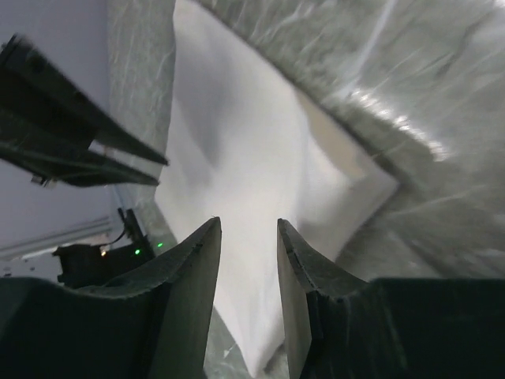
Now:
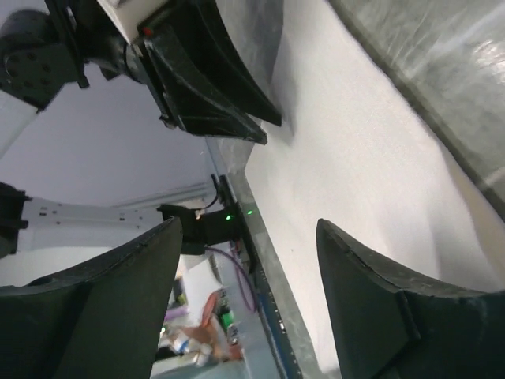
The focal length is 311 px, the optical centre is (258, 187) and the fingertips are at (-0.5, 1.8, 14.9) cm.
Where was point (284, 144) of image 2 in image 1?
[187, 178]
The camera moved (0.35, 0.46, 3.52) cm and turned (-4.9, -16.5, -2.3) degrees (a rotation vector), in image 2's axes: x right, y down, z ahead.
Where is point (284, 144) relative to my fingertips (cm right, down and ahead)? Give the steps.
Match in image 1: (187, 178)
Lens distortion: small
Without the rotation = (187, 178) rotated by (4.9, 16.5, 2.3) degrees = (279, 151)
Parallax in y = 151 - 144 = 7 px, too small to triangulate
Depth ≈ 31.3 cm
Right of the camera = (x - centre x) * depth / focal length = (284 - 258) * 31.3 / 311 = 2.6 cm
Down from the camera = (y - centre y) * depth / focal length = (144 - 187) * 31.3 / 311 = -4.3 cm
From the fingertips = (right, down, depth) - fingertips = (2.6, -4.3, 31.3) - (-0.5, 1.8, 14.9) = (3.1, -6.1, 16.4) cm
Between the fingers? no
